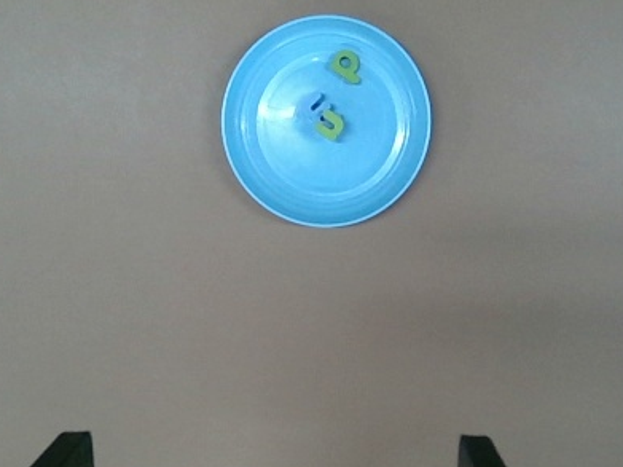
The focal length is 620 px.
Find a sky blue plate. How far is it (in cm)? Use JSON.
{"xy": [278, 168], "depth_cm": 61.6}
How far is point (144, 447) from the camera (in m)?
0.670
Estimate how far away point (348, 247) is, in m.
0.633
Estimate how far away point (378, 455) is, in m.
0.666
